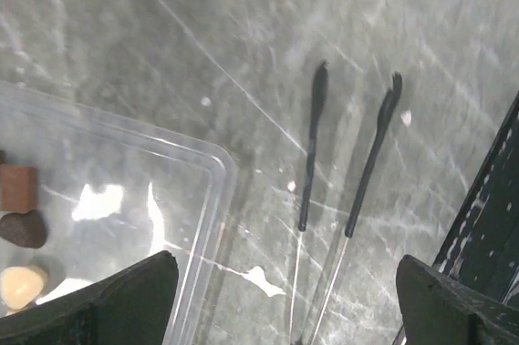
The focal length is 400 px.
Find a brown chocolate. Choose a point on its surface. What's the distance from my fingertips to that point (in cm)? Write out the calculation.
Where the fingertips would meet: at (284, 258), depth ≈ 14.9 cm
Brown chocolate: at (18, 191), depth ≈ 29.6 cm
Ahead = object depth - fingertip depth = 29.6 - 14.9 = 14.7 cm
Right of the fingertips ≈ -20.8 cm
Down from the fingertips ≈ -3.3 cm
Straight-line distance = √(ahead² + right² + down²) = √(14.7² + (-20.8)² + (-3.3)²) = 25.7 cm
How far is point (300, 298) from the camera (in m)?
0.329
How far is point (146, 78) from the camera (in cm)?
30.8
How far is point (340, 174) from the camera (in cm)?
31.8
